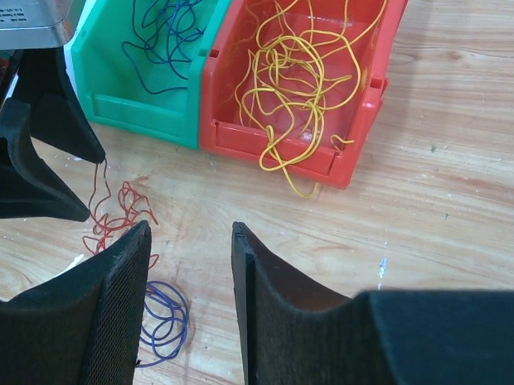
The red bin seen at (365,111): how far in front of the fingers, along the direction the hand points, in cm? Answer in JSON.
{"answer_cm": 10.0}
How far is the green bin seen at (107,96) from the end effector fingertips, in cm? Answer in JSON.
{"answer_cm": 21.2}
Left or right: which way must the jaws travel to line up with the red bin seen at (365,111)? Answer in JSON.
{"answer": "right"}
